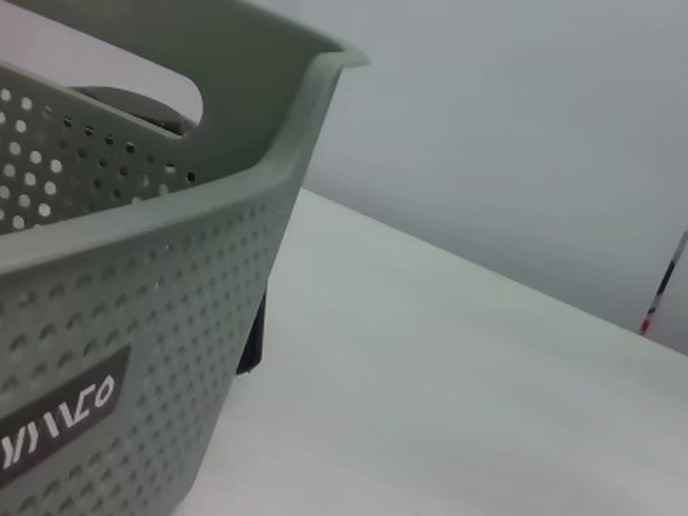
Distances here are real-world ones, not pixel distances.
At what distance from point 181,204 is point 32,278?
5.8 cm

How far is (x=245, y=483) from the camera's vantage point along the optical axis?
453mm

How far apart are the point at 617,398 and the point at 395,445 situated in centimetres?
23.1

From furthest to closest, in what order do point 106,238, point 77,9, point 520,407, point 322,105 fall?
1. point 520,407
2. point 77,9
3. point 322,105
4. point 106,238

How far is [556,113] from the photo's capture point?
88.8cm

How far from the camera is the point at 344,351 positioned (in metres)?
0.62

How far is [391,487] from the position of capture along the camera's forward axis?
490 millimetres

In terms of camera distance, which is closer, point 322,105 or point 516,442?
point 322,105

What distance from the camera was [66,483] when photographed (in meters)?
0.28

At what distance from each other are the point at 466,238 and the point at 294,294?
0.29m

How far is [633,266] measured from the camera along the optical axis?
88.9 cm

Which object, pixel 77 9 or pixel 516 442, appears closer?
pixel 77 9

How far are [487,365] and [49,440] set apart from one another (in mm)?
441

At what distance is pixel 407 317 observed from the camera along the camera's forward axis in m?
0.71

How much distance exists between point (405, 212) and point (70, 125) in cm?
52.3

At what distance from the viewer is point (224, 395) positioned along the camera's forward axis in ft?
1.33

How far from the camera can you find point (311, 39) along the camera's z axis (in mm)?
403

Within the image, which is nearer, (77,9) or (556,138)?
(77,9)

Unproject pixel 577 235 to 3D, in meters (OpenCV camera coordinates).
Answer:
(0.200, -0.019, 0.900)

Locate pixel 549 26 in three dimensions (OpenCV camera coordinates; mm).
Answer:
(171, -192, 876)

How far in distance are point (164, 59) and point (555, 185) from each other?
530 mm

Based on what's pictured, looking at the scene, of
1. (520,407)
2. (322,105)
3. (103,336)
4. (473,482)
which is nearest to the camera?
(103,336)

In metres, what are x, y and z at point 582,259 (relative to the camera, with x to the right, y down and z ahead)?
(0.205, 0.001, 0.902)
